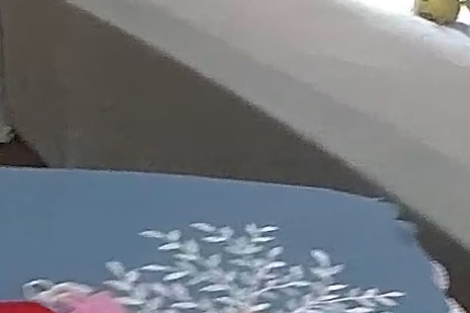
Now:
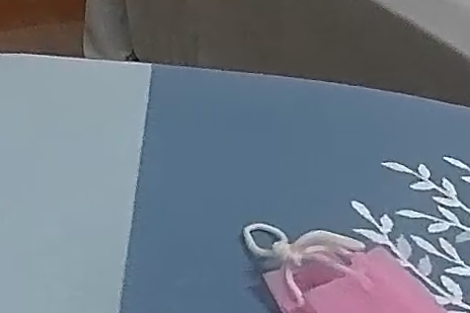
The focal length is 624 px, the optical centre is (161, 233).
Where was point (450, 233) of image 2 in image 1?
[183, 279]
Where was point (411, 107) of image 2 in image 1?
[180, 185]
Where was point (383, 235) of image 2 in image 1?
[127, 283]
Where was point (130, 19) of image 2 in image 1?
[8, 96]
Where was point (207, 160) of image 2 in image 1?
[11, 238]
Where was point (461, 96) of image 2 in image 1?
[282, 158]
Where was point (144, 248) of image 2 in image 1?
out of view
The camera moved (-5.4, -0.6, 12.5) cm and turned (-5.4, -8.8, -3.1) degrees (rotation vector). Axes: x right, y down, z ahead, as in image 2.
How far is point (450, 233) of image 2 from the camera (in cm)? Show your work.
Match in image 1: (183, 279)
Lens distortion: too large to triangulate
Depth: about 24.9 cm
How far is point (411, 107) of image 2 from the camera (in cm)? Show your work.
Match in image 1: (180, 185)
Lens distortion: too large to triangulate
Depth: about 33.0 cm
